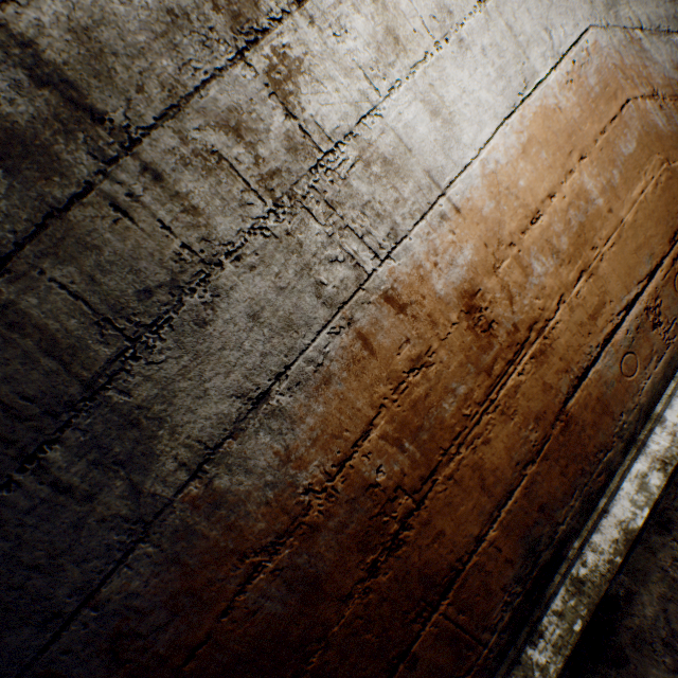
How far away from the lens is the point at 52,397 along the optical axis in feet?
2.69

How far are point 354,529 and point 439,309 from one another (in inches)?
30.6

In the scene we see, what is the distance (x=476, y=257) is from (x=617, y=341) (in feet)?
2.68

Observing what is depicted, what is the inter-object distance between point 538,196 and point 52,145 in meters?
1.51

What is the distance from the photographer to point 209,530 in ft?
3.13

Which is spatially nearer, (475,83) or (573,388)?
(475,83)

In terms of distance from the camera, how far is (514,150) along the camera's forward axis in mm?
1241

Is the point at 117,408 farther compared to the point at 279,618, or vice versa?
the point at 279,618

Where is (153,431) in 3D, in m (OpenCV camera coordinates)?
(-0.49, 0.24, 0.90)

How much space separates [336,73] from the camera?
1009 millimetres

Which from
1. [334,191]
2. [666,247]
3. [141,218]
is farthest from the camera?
[666,247]

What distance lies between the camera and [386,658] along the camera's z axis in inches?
45.7

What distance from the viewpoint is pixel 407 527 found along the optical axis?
117 centimetres

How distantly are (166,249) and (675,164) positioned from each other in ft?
7.08

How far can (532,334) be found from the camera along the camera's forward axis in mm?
1310

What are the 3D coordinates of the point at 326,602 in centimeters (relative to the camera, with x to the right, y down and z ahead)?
(-4, 84, 108)

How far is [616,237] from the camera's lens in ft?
4.71

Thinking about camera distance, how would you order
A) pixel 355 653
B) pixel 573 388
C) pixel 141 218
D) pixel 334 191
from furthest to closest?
pixel 573 388 → pixel 355 653 → pixel 334 191 → pixel 141 218

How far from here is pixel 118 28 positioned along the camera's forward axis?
2.58ft

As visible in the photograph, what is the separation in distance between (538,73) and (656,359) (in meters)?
1.33

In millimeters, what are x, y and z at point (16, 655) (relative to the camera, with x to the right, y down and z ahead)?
(-782, 766, 821)

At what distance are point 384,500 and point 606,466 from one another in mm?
1079

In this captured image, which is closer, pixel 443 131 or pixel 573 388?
pixel 443 131
